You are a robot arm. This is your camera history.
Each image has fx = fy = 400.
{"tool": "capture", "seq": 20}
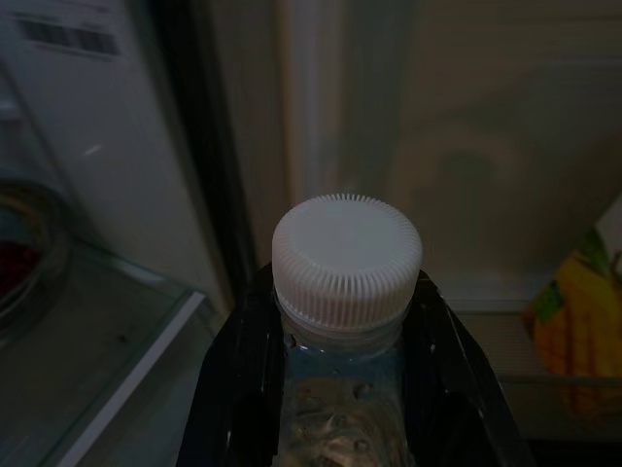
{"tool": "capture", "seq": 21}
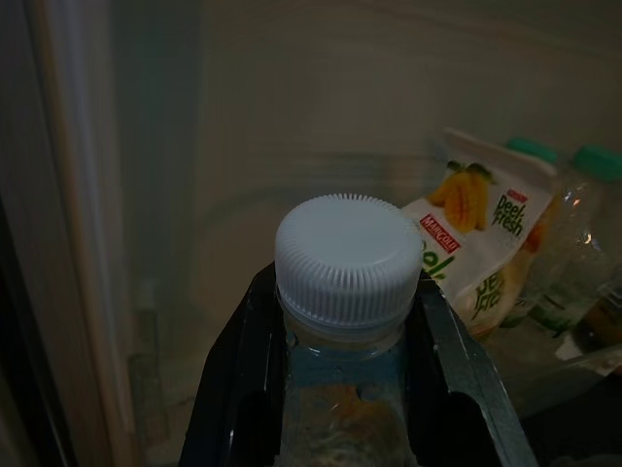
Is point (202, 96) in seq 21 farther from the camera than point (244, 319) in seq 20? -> yes
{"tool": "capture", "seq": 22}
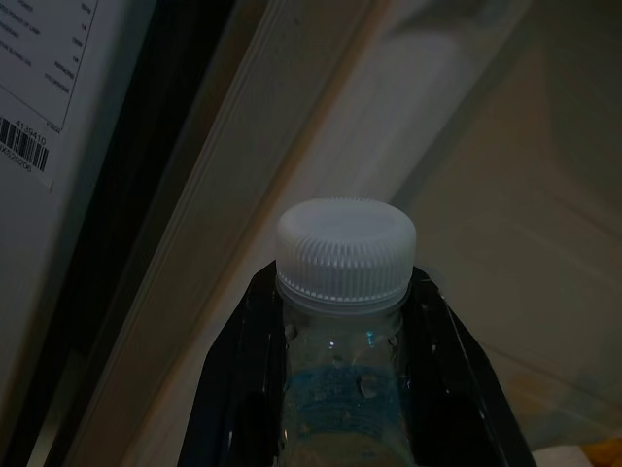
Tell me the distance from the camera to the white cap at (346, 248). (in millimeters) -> 69
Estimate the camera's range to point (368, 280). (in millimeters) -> 70
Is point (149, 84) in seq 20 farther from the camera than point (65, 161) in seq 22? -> yes
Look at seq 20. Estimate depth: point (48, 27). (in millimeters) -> 243
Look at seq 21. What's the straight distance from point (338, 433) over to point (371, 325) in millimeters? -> 31
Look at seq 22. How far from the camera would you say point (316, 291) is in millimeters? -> 71
